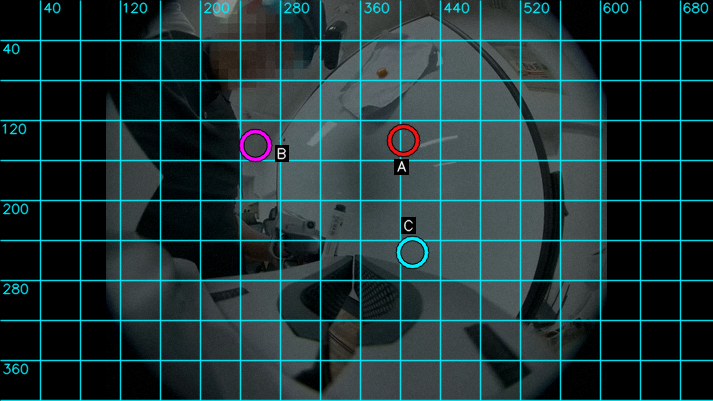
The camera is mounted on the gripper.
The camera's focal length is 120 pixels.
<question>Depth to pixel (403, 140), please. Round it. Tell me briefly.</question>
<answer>From the lens, pixel (403, 140) is about 21 centimetres away.</answer>
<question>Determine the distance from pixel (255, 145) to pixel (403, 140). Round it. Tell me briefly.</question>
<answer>The distance separating pixel (255, 145) and pixel (403, 140) is roughly 435 centimetres.</answer>
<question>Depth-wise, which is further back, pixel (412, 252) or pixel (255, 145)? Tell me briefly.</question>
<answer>Between pixel (412, 252) and pixel (255, 145), the greater distance from the camera belongs to pixel (255, 145).</answer>
